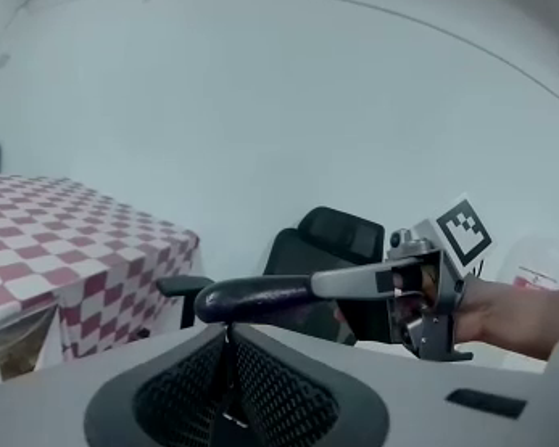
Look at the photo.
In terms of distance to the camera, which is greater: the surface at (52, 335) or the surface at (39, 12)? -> Looks like the surface at (39, 12).
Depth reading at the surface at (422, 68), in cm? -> It's about 96.9 centimeters away.
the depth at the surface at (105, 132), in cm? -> Looks like 111.7 centimeters.
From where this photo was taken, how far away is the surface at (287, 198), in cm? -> Approximately 109.5 centimeters.
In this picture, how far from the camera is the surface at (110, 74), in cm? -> Maybe 106.6 centimeters.
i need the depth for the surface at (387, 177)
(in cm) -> The surface at (387, 177) sits about 105.1 centimeters away.
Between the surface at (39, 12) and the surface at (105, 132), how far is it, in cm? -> Straight line: 171.2 centimeters.
